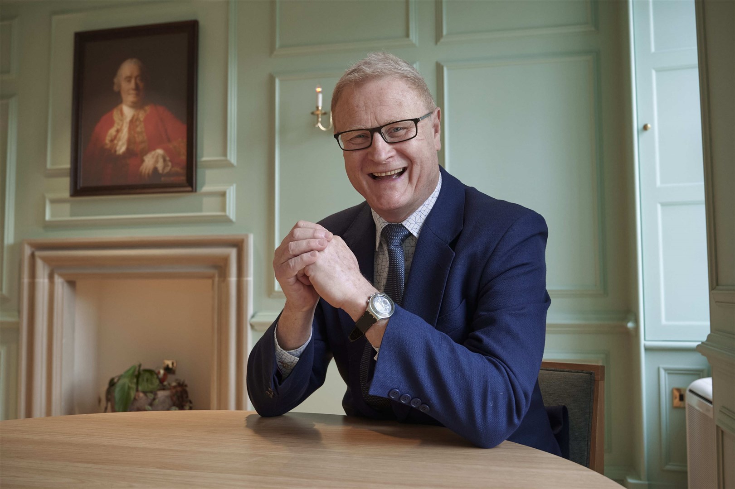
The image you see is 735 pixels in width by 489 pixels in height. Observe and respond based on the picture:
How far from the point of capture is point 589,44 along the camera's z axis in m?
3.11

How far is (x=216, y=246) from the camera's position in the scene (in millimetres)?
3498

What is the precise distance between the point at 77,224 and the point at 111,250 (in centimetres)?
31

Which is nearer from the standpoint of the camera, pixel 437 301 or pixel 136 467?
pixel 136 467

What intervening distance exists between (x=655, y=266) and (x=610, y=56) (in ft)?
3.77

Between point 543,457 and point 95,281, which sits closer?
point 543,457

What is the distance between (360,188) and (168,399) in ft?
9.12

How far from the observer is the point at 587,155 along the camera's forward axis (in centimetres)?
310

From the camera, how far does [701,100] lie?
1.68 metres

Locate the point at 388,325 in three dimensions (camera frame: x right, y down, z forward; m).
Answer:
(0.04, 0.15, 1.04)

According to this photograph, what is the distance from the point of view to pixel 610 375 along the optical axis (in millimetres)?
3012

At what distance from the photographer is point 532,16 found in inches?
125

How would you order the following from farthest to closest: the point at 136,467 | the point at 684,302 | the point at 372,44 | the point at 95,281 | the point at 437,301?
the point at 95,281
the point at 372,44
the point at 684,302
the point at 437,301
the point at 136,467

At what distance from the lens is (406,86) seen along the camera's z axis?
1375mm

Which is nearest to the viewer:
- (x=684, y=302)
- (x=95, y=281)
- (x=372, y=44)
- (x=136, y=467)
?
(x=136, y=467)

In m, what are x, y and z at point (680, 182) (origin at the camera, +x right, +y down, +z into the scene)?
(1.53, -0.30, 2.83)

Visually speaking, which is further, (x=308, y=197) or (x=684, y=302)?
(x=308, y=197)

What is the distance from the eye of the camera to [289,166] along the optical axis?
11.3 ft

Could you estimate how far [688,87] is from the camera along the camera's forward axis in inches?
112

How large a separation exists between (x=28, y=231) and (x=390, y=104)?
3.38 m

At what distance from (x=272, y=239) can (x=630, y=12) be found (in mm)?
2260

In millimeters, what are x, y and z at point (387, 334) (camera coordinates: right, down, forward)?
(37, 162, 1040)

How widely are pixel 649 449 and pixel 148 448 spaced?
2645mm
